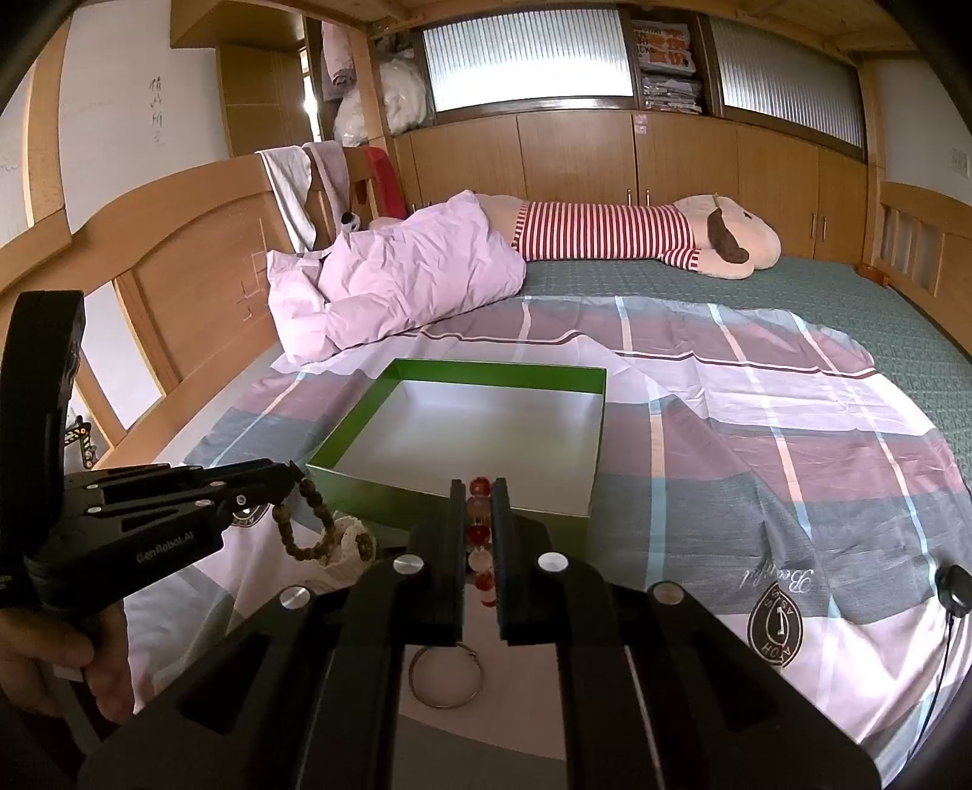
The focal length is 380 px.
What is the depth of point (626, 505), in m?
0.337
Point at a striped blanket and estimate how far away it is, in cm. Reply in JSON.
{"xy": [723, 511], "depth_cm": 29.9}
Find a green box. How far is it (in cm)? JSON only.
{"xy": [430, 423], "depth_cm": 48.1}
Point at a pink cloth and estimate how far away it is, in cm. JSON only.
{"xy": [430, 267], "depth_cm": 71.8}
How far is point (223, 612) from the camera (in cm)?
26.5
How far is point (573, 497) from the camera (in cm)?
35.4
